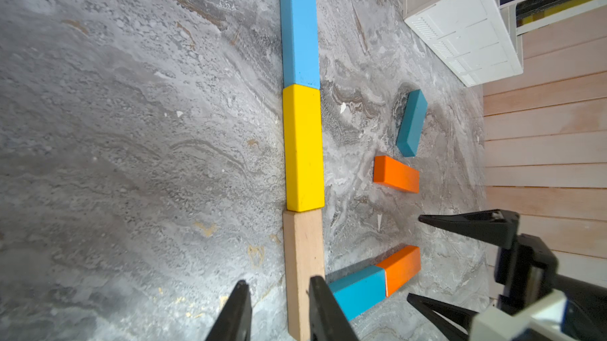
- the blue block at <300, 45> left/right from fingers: Right 15 millimetres
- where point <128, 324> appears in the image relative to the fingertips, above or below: Below
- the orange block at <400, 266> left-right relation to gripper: Right
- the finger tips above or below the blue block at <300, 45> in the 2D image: Below
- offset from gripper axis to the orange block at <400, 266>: Right 138 millimetres / down 132 millimetres
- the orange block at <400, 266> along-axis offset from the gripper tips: 115 millimetres
